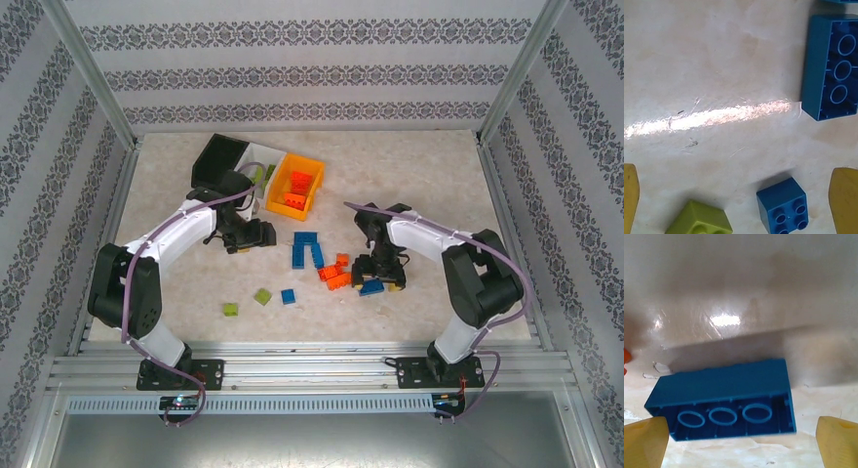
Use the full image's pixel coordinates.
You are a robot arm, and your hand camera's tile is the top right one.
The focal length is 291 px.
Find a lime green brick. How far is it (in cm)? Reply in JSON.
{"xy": [699, 228], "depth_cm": 18.3}
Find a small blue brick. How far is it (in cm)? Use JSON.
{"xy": [784, 207], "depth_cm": 20.5}
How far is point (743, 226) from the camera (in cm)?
22.4
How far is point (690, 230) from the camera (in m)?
0.18
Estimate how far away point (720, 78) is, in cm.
17.4
